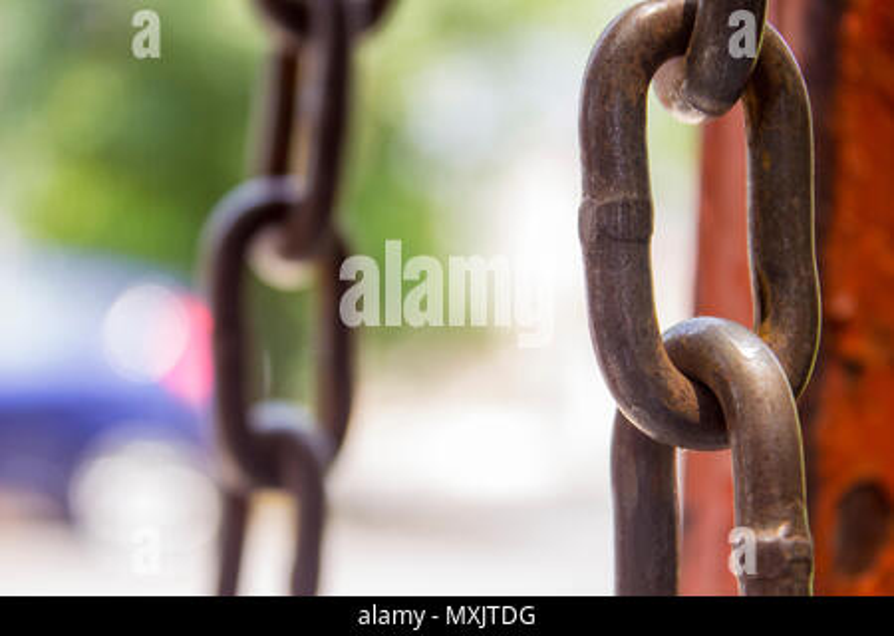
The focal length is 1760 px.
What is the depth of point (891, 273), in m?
0.346
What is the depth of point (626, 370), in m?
0.261
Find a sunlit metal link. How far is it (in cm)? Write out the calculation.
Location: (751, 472)
Edge pixels: (674, 593), (742, 326)
Span in pixels = √((742 - 674)² + (593 - 326)²) = 276 px
Physical span ≈ 4.0 cm
Depth = focal length × physical span / span in pixels = 1760 × 4.0 / 276 = 25.5 cm
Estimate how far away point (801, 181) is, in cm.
27.1
